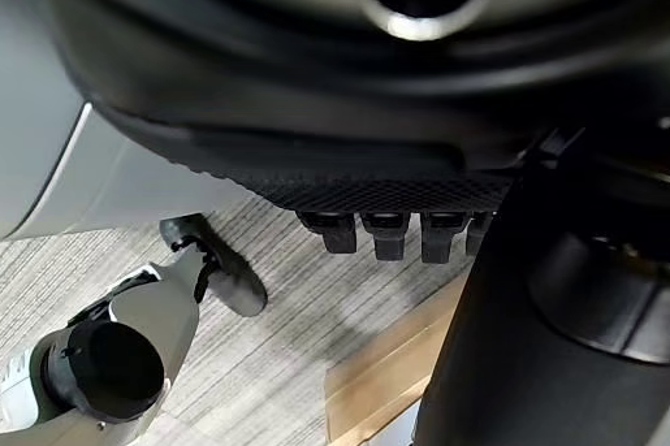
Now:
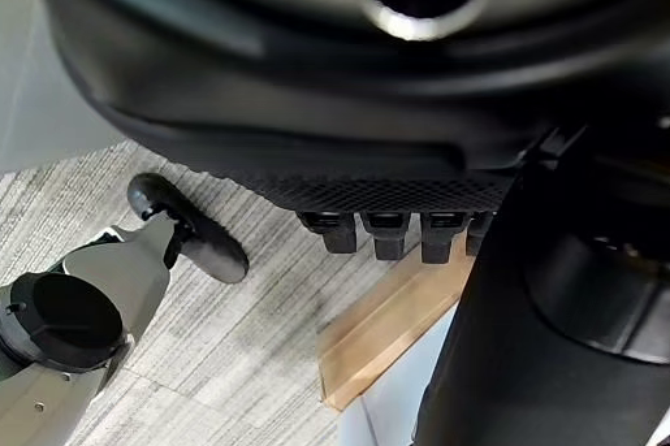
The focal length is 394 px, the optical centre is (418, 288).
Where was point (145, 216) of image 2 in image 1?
[174, 247]
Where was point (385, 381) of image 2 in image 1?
[393, 429]
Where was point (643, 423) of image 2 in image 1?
on the gripper
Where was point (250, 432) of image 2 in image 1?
out of view
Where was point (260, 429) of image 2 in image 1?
out of view
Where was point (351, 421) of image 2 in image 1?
out of view
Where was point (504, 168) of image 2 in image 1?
on the gripper
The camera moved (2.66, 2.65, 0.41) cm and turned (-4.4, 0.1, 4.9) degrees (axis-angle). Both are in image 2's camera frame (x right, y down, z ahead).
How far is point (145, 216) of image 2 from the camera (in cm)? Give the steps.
Same point in image 1: (174, 247)
Lens distortion: small
Corrected for the turn = (174, 247) rotated by (4.4, -0.1, -4.9) degrees = (167, 237)
Shift in x = 167 - 145 = 22 px
Pixels from centre = 167 - 418 = -251 px
Depth = (focal length * move right - pixels from centre * move ahead) / shift = (394 * 2.66 - (-251) * 0.41) / 22 = (1048.04 - (-102.91)) / 22 = 1150.95 / 22 = 52.3 cm
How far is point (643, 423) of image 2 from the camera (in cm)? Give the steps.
Same point in image 1: it moves with the camera, so can't triangulate
Depth by eye: about 6.4 cm
